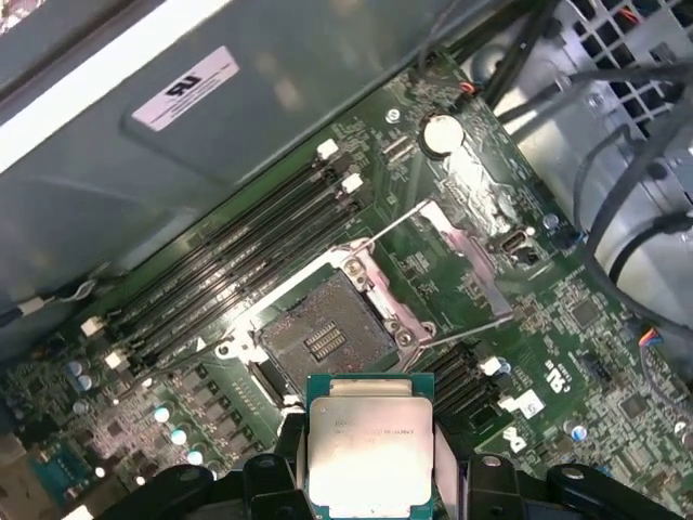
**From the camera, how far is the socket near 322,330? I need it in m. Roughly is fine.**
0.23 meters

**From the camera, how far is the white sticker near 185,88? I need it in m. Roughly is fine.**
0.12 meters

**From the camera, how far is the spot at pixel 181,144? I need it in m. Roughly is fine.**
0.14 meters

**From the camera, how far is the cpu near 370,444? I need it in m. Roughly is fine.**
0.15 meters

